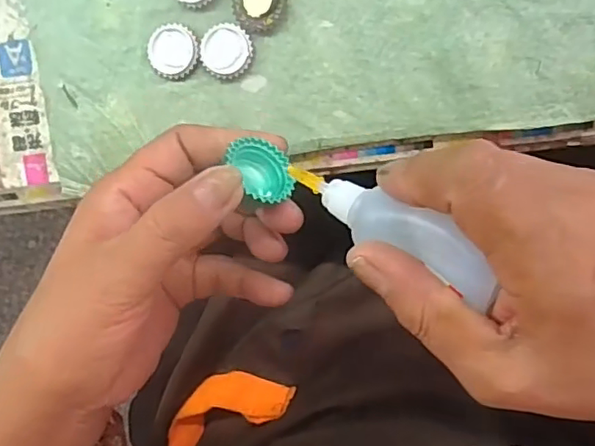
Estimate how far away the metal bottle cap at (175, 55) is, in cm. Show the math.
Edge pixels: (173, 23), (173, 80)
Real size: about 3.0 cm
Size in the image = 80 - 23 = 57 px
Focal length: about 580 px
Depth = focal length * real size / size in the image = 580 * 3.0 / 57 = 30.5 cm
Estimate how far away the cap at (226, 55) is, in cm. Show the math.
Edge pixels: (226, 22), (226, 80)
Real size: about 3.0 cm
Size in the image = 80 - 22 = 58 px
Depth = focal length * real size / size in the image = 580 * 3.0 / 58 = 30.0 cm
